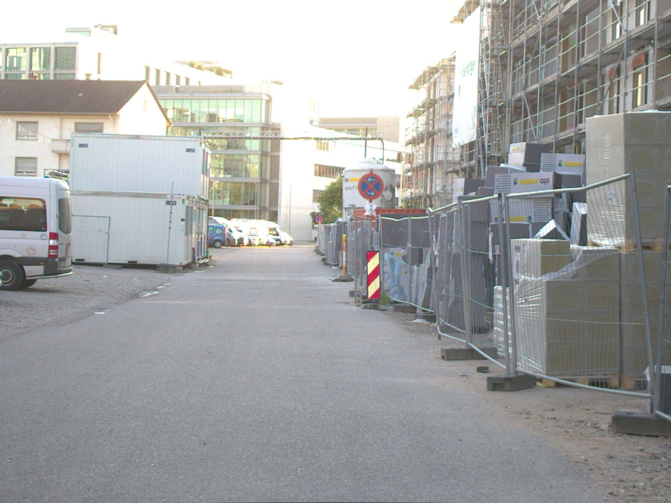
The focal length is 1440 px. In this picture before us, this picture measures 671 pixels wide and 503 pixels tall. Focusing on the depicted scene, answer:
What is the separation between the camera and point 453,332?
21.6 m

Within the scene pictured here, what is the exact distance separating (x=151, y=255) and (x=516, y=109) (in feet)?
55.0

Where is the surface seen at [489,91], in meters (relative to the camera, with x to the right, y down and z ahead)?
(7.00, -7.24, 65.49)

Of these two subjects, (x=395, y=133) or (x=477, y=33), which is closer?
(x=477, y=33)

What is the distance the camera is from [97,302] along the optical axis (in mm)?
29489

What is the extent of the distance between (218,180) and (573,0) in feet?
87.9

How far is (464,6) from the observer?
3015 inches

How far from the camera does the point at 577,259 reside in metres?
15.0

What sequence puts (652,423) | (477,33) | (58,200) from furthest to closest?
(477,33), (58,200), (652,423)

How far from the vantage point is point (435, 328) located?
78.2ft

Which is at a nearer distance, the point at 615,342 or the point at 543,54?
the point at 615,342

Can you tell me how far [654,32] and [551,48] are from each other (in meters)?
19.2

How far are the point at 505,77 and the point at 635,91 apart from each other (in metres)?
16.4

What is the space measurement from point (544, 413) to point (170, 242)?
44574 mm

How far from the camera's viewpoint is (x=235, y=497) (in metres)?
8.54

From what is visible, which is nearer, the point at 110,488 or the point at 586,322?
the point at 110,488

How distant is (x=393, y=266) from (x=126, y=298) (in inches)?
259

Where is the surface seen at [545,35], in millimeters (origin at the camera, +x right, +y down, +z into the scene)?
(7557, -7751, 51773)

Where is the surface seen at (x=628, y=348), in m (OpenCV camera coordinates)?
(3.05, 1.01, 14.95)

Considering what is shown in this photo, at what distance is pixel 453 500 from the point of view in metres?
8.52

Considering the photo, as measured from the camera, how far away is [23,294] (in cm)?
3056

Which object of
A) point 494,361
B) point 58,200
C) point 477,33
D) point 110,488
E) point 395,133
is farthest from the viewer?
point 395,133

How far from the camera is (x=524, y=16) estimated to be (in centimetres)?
5494
